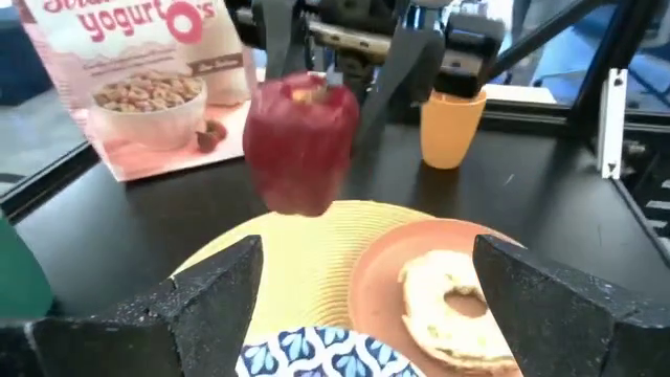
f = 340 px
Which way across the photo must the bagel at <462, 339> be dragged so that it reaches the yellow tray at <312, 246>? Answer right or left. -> left
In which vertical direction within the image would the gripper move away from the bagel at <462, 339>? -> up
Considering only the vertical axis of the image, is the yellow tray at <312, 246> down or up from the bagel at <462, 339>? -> up
